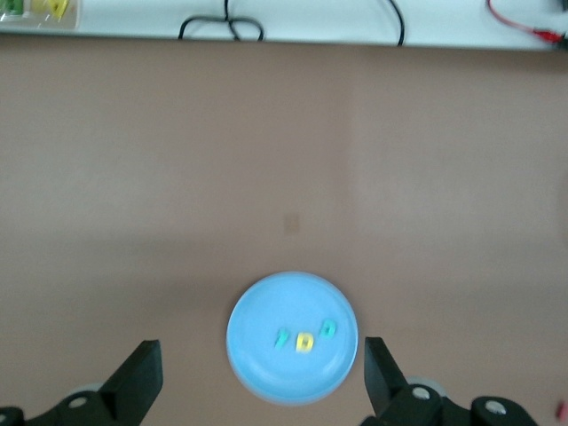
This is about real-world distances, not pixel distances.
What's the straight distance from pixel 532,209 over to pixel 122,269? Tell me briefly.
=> roughly 656 millimeters
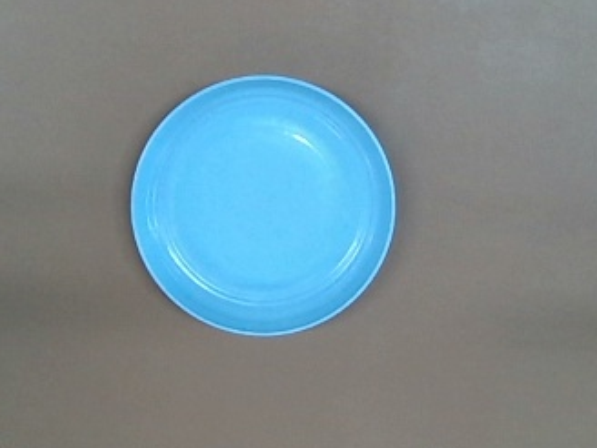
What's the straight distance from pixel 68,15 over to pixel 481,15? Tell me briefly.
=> roughly 310 millimeters
